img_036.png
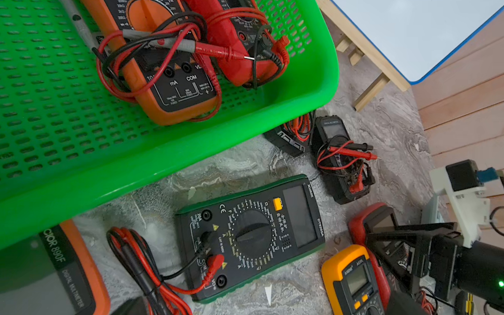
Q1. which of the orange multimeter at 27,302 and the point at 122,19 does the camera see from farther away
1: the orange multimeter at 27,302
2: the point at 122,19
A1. 2

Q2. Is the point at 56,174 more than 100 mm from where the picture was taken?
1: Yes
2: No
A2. 1

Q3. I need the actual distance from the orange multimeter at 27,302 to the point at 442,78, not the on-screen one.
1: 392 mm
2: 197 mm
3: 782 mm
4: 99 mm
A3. 3

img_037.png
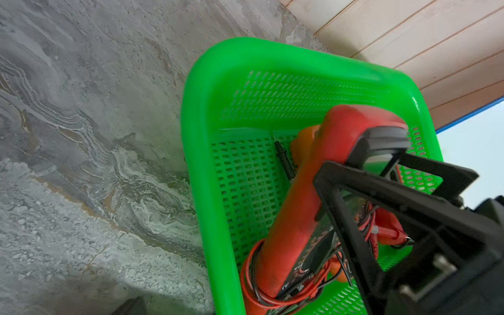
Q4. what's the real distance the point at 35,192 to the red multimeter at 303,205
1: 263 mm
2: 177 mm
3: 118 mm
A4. 2

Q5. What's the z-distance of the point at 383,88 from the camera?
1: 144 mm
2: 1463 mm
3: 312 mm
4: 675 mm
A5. 3

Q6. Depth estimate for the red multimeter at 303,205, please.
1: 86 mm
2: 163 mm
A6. 2

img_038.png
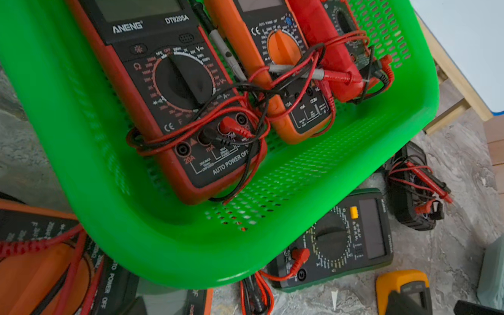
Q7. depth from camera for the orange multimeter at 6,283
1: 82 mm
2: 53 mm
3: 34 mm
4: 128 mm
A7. 4

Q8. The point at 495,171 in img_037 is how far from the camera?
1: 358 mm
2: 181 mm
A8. 1

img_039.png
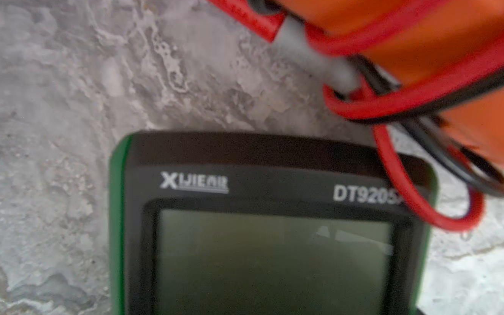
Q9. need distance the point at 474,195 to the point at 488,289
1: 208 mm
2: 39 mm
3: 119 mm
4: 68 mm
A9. 4

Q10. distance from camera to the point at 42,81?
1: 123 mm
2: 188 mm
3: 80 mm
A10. 3

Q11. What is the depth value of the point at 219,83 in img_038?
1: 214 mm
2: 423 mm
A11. 1

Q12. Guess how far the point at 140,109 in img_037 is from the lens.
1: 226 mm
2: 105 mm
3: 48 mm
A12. 1

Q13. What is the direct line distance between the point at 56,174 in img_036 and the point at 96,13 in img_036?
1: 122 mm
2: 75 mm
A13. 1

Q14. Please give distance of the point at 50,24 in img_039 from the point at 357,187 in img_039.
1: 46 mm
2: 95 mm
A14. 2

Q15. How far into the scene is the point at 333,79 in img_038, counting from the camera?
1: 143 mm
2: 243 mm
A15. 2

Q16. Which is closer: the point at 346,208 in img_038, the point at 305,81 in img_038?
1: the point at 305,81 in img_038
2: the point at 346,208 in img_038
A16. 1

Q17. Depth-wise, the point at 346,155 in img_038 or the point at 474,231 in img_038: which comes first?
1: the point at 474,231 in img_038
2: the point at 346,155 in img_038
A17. 2

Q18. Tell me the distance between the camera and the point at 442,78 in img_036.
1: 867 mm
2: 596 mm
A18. 2

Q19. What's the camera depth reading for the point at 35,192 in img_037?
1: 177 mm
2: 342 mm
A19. 1

